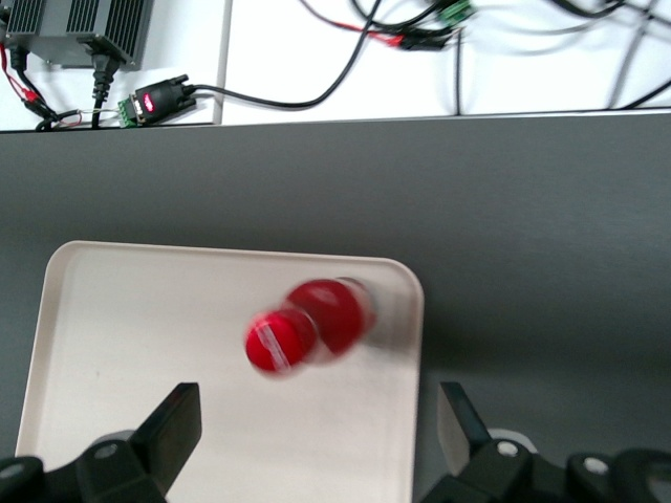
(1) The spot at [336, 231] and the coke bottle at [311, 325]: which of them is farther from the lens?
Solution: The spot at [336, 231]
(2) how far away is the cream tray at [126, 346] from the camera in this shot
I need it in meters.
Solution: ~0.382 meters
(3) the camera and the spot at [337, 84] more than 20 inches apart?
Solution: No
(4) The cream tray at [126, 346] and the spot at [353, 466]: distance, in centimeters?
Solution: ~23.8 centimeters
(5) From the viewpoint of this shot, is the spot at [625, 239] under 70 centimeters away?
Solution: Yes
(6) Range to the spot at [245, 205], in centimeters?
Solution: ~37.8 centimeters
